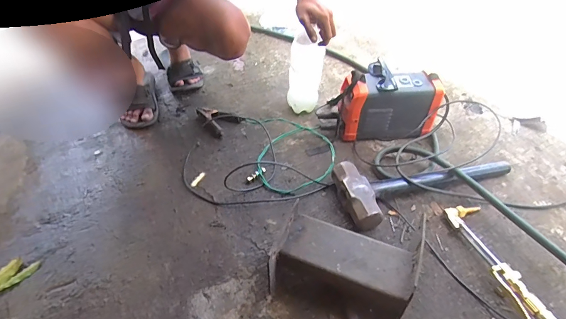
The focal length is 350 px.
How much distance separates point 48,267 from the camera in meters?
0.71

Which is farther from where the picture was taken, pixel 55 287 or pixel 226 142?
pixel 226 142

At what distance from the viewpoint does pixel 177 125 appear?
1.02m

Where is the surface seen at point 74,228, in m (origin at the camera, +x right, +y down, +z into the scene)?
(-0.459, 0.151, 0.780)

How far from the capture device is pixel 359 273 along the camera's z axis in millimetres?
594

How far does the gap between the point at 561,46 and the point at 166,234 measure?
917mm

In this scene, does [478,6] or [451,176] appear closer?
[451,176]

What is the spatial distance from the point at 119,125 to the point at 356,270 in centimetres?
76.9

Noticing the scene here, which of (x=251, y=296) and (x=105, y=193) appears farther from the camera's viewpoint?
(x=105, y=193)

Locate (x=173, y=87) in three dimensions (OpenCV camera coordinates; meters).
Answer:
(-0.345, -0.227, 1.118)

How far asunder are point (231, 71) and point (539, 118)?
93.4 centimetres

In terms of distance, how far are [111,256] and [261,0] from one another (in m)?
1.32

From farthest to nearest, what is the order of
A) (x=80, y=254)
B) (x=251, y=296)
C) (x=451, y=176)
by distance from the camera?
(x=451, y=176)
(x=80, y=254)
(x=251, y=296)

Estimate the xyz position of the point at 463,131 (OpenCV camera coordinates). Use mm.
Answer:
(494, -76, 970)

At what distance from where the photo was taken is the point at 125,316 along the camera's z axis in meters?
0.65

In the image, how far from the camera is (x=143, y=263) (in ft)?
2.36

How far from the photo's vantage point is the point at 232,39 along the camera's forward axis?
2.517ft

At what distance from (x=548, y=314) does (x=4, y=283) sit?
975 millimetres

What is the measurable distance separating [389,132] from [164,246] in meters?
0.61

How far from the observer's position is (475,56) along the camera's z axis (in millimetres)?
1066

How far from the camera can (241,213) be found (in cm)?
80.1

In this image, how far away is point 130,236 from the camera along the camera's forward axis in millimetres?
764

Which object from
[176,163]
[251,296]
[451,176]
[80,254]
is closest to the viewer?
[251,296]
